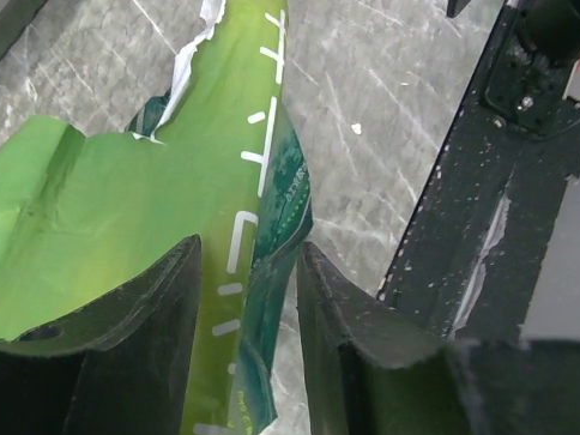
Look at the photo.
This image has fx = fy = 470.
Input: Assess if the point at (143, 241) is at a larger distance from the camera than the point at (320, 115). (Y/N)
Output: N
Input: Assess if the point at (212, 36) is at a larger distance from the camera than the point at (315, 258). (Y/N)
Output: Y
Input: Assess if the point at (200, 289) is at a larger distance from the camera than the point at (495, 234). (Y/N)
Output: N
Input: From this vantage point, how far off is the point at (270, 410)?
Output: 8.3 in
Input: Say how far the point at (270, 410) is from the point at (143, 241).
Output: 4.0 in
